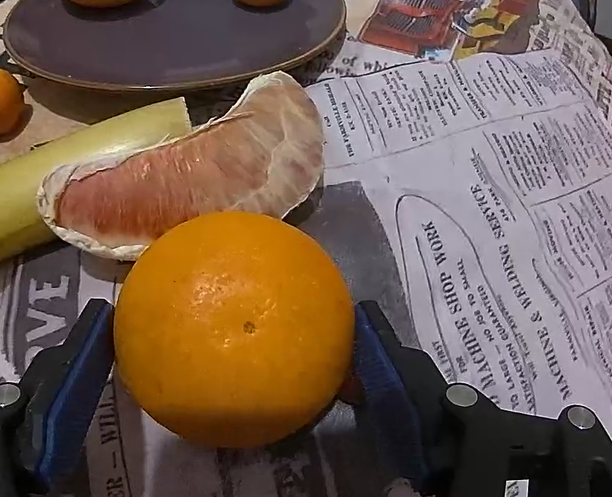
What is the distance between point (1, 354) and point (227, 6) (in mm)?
217

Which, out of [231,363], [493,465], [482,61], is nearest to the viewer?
[493,465]

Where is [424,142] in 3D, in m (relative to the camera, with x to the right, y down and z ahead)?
(0.054, -0.046, 0.186)

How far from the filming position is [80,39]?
195mm

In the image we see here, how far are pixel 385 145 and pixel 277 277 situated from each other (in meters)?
0.106

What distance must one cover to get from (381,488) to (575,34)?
316 millimetres

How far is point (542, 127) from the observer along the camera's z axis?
0.198 metres

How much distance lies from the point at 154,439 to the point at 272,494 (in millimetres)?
39

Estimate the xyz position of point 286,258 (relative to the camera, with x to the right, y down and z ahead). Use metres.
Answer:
(-0.005, 0.002, 0.103)

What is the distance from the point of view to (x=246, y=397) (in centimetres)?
9.3

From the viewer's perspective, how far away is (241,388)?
93 mm

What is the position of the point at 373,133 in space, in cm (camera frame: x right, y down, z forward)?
(3.1, -4.9, 18.6)

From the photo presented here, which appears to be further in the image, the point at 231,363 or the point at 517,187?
the point at 517,187

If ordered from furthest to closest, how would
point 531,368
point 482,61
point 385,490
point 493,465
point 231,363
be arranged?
point 482,61, point 531,368, point 385,490, point 231,363, point 493,465

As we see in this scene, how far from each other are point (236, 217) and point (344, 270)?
0.055 metres

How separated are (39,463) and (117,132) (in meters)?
0.111

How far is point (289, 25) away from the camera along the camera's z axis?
21.3 centimetres

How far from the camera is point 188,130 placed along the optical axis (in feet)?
0.457

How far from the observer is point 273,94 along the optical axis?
0.149 meters

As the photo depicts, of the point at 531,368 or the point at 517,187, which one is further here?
the point at 517,187

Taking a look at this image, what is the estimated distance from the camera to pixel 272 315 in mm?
96

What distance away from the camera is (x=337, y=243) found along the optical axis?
0.159 meters

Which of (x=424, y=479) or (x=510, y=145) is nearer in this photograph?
(x=424, y=479)
